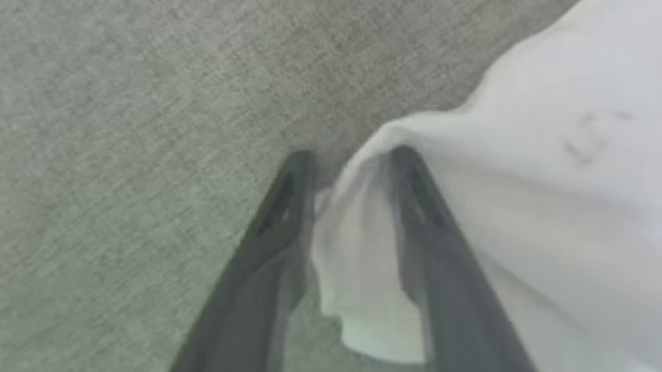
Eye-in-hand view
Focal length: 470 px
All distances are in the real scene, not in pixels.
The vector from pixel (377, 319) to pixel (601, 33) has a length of 77 mm.
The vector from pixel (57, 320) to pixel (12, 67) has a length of 64 mm.
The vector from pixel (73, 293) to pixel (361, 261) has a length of 73 mm.
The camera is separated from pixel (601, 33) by 88 mm.
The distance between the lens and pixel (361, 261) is 104 mm.
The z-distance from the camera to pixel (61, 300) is 125 mm.
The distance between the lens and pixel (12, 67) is 120 mm.
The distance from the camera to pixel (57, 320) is 126 mm.
